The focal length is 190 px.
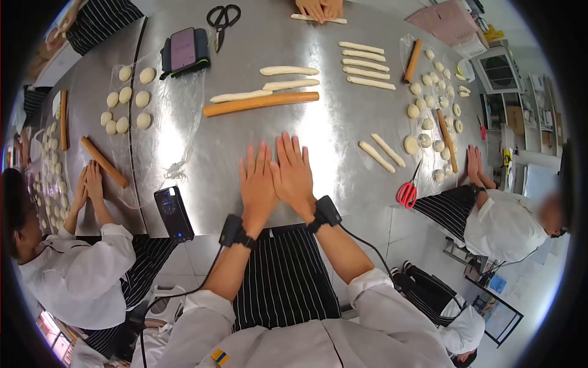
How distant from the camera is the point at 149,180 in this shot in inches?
16.93

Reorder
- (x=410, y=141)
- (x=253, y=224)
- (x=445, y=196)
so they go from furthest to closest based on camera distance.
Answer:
(x=445, y=196), (x=410, y=141), (x=253, y=224)

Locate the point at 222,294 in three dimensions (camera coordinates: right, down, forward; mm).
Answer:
(-143, 234, 337)

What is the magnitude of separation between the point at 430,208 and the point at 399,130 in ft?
1.950

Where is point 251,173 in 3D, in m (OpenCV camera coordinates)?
(-0.094, -0.032, 0.468)

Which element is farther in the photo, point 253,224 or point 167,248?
point 167,248

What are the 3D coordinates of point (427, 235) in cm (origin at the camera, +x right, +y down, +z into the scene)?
(160.9, 56.8, 168.1)

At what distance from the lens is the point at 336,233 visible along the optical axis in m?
0.388

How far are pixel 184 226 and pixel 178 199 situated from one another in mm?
79

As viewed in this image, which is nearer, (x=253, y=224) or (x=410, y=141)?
(x=253, y=224)

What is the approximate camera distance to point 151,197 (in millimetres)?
433

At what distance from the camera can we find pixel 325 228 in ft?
1.334

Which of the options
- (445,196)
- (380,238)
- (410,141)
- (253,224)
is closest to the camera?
(253,224)

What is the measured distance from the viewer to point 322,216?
1.334ft

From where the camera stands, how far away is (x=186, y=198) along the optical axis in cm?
213.9

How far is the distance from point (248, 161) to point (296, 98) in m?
0.203

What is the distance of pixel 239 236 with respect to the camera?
390mm

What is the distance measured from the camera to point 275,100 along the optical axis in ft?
1.457

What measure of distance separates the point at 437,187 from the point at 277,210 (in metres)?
0.657

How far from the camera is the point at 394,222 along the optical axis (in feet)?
5.354

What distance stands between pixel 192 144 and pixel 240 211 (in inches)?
8.73

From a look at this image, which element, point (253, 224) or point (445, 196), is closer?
point (253, 224)

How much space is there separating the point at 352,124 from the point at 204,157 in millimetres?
423
